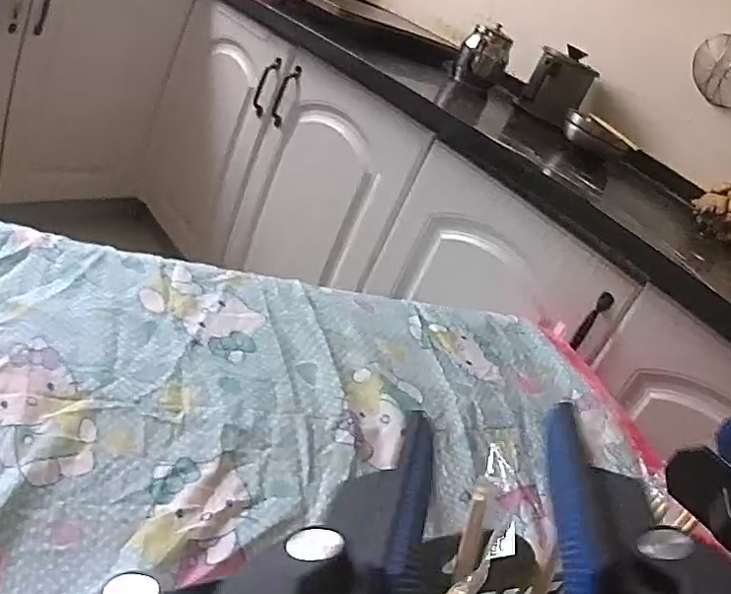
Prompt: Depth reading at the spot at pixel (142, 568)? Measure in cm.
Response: 31.2

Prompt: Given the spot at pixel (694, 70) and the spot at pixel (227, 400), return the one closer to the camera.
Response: spot at pixel (227, 400)

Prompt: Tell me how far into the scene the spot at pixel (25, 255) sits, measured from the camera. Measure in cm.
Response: 49.2

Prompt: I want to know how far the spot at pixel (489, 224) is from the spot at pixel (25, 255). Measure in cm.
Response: 61.7

